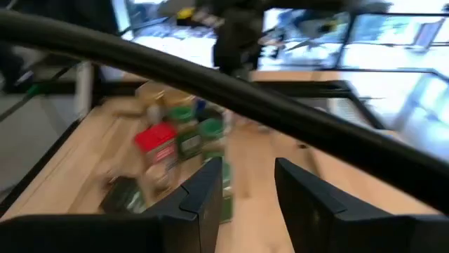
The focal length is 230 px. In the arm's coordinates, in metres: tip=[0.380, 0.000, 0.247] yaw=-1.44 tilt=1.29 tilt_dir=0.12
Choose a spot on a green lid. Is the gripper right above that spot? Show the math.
Green lid: at (211, 126)
Spot straight below the gripper: below the image
Gap right in the image ≈ -0.035 m
Gap up in the image ≈ 0.234 m
Image right, in the arm's axes = (cos(yaw), sin(yaw)) = (cos(-1.44), sin(-1.44)) = (0.130, -0.991)
Image up, in the arm's axes = (-sin(yaw), cos(yaw)) = (0.991, 0.130)
Move = gap right × image right + gap up × image up = -0.035 × (0.130, -0.991) + 0.234 × (0.991, 0.130) = (0.227, 0.065) m
New position = tip + move = (0.380, 0.000) + (0.227, 0.065) = (0.607, 0.065) m
Distance to move = √(0.227² + 0.065²) = 0.236 m
Lined up (within 0.02 m)? 0.236 ≥ 0.02, so no
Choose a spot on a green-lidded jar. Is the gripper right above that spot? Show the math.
Green-lidded jar: at (181, 115)
Spot straight below the gripper: below the image
Gap right in the image ≈ -0.090 m
Gap up in the image ≈ 0.263 m
Image right, in the arm's axes = (cos(yaw), sin(yaw)) = (cos(-1.44), sin(-1.44)) = (0.130, -0.991)
Image up, in the arm's axes = (-sin(yaw), cos(yaw)) = (0.991, 0.130)
Move = gap right × image right + gap up × image up = -0.090 × (0.130, -0.991) + 0.263 × (0.991, 0.130) = (0.249, 0.123) m
New position = tip + move = (0.380, 0.000) + (0.249, 0.123) = (0.629, 0.123) m
Distance to move = √(0.249² + 0.123²) = 0.278 m
Lined up (within 0.02 m)? 0.278 ≥ 0.02, so no
